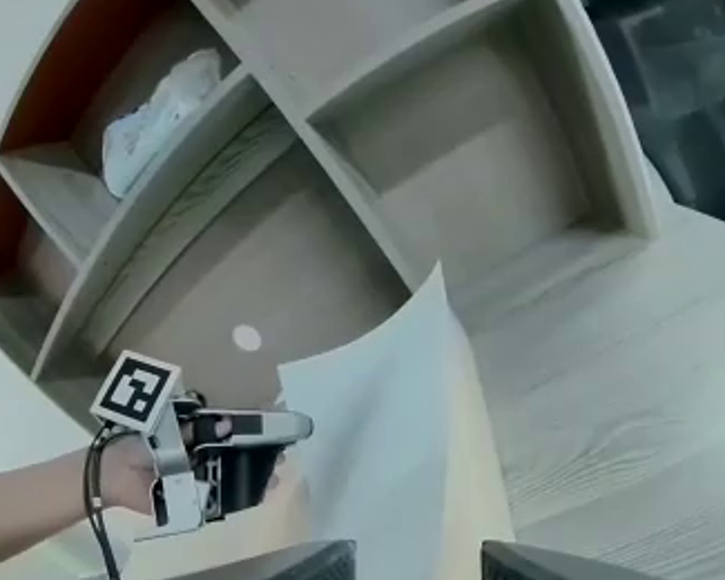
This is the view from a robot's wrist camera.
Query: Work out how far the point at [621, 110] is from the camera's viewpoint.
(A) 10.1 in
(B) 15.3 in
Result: (A)
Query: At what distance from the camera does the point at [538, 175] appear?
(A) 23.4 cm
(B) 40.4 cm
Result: (B)
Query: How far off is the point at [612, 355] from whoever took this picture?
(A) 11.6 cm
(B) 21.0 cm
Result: (B)
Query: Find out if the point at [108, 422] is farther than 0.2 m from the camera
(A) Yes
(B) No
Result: (A)
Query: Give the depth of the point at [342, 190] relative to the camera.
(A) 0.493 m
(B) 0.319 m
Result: (B)
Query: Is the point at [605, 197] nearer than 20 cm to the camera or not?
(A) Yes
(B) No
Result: (B)
